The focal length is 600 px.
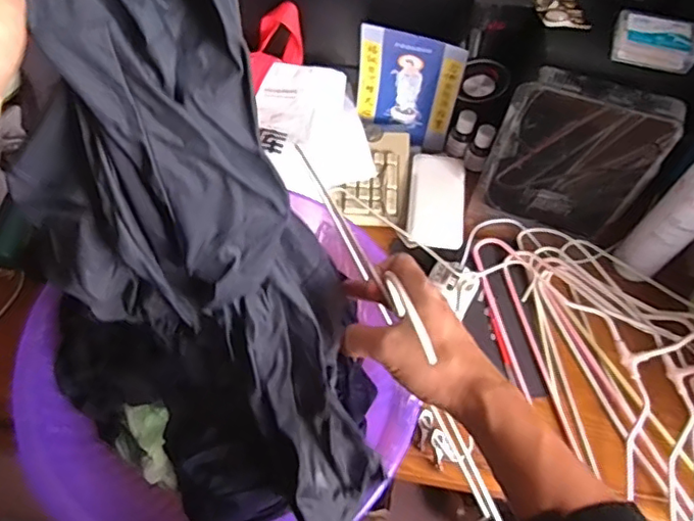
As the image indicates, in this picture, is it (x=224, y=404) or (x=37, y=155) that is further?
(x=224, y=404)

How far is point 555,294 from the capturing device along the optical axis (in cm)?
81.7

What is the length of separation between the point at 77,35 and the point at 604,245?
2.550 feet

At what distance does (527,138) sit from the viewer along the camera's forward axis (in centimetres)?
98.0

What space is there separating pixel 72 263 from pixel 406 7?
0.575 metres

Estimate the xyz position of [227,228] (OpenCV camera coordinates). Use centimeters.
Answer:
(-7.0, -1.9, 34.6)

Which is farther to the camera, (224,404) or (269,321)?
(224,404)

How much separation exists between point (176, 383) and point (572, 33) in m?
0.598

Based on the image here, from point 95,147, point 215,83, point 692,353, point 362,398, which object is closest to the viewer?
point 215,83

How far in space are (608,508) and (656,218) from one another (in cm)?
49.3

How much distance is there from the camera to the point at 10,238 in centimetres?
65.7

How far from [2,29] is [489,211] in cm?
74.3

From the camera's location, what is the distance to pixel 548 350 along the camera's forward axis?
2.596 feet

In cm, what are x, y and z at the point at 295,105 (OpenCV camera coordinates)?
(-7.3, -21.8, 83.7)

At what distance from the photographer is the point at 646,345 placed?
0.750 metres

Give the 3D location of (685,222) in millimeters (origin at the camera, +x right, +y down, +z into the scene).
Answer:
(381, -44, 714)

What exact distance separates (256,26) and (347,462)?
56.7cm

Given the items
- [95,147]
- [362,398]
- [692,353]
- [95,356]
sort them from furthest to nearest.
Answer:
1. [692,353]
2. [362,398]
3. [95,356]
4. [95,147]

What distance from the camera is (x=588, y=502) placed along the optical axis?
1.129ft

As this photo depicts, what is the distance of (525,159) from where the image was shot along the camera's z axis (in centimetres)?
91.8

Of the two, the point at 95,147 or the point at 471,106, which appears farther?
the point at 471,106

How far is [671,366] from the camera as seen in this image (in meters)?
0.730

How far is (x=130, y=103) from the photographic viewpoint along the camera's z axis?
0.903 ft
